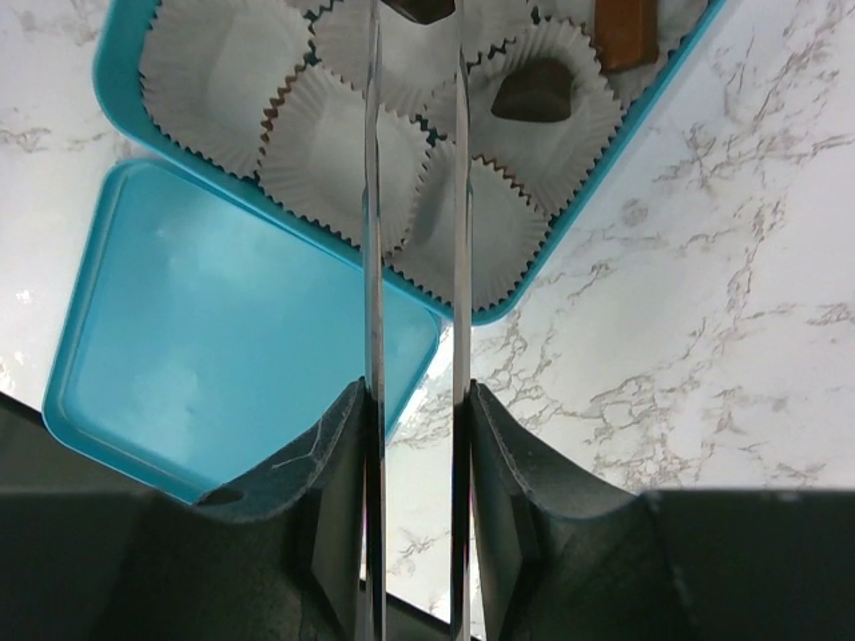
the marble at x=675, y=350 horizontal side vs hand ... right
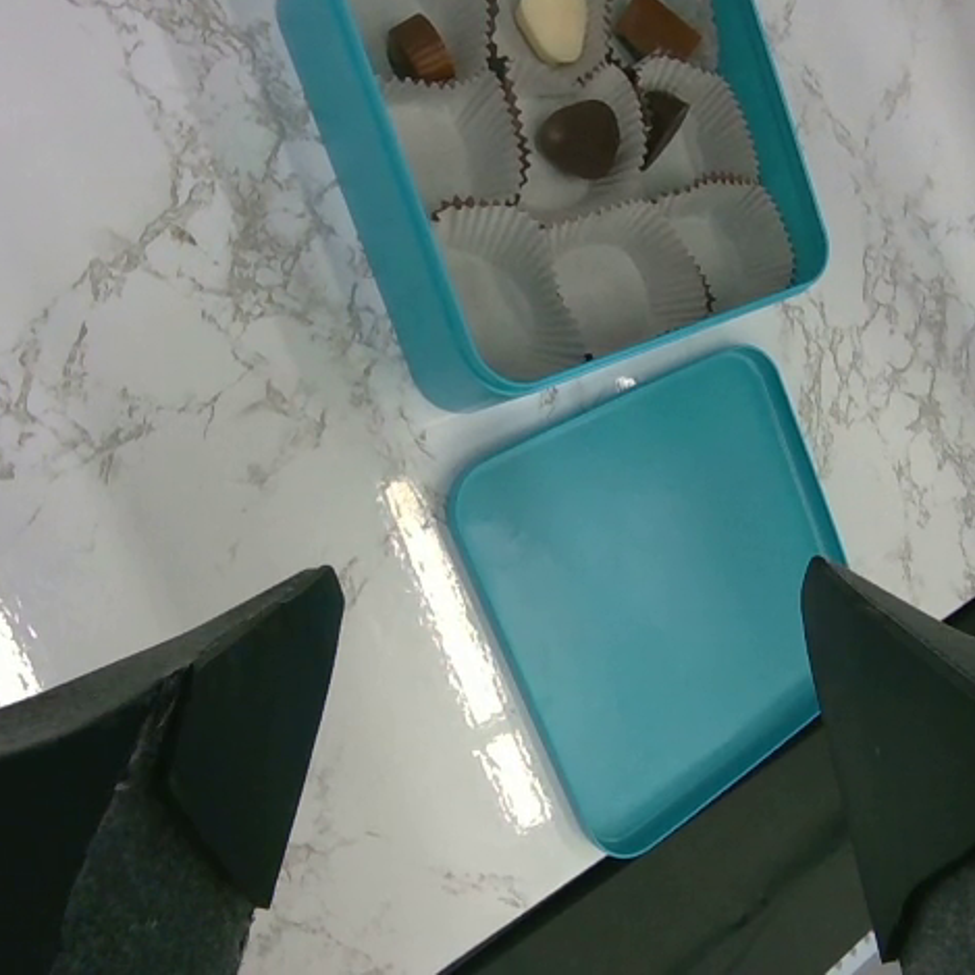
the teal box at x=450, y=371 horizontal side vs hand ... left
